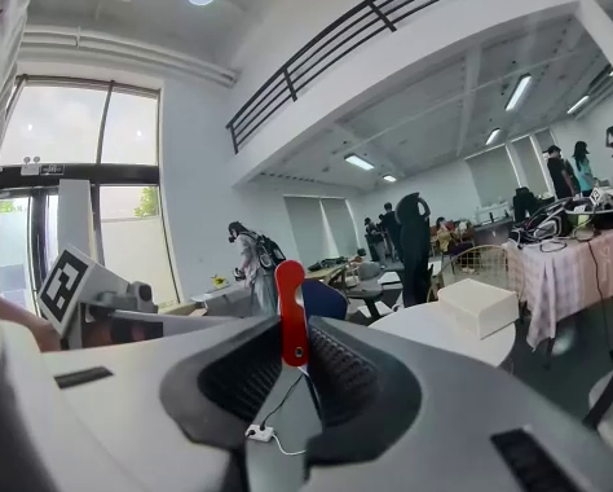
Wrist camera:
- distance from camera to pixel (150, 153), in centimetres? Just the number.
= 245.7
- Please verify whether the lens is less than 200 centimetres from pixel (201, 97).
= nope
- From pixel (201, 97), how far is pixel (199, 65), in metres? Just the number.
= 0.684
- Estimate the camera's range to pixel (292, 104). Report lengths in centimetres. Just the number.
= 212.9
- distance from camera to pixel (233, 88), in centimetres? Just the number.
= 322.3
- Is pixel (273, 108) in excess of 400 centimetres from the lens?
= nope
